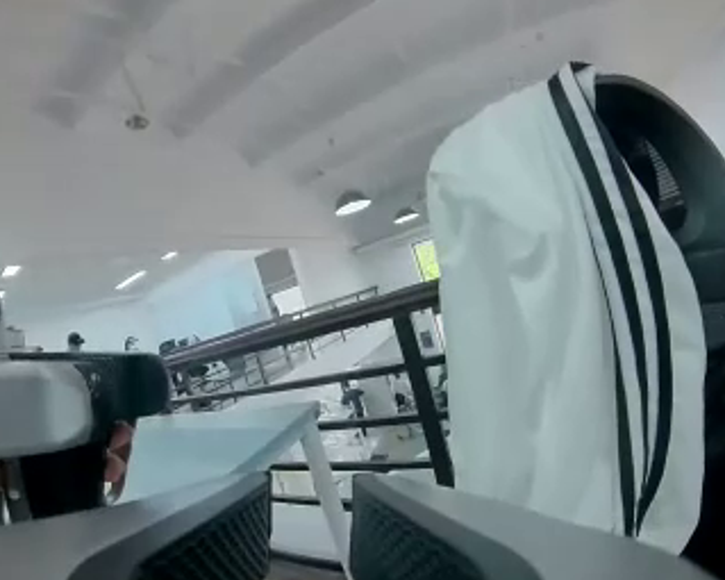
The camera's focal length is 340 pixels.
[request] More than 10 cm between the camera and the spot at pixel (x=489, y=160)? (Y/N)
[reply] Y.
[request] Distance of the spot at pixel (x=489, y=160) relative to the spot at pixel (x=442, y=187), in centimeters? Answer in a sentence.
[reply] The direct distance between the spot at pixel (x=442, y=187) and the spot at pixel (x=489, y=160) works out to 4.6 cm.
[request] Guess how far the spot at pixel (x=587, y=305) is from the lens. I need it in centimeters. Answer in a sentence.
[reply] From where the picture was taken, the spot at pixel (x=587, y=305) is about 20.1 cm away.
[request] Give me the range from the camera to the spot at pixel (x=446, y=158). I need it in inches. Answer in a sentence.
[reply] Relative to the camera, the spot at pixel (x=446, y=158) sits at a depth of 10.8 in.
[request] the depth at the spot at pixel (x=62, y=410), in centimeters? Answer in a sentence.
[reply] The depth of the spot at pixel (x=62, y=410) is 7.9 cm.
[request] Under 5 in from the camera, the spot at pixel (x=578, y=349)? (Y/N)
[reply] N.
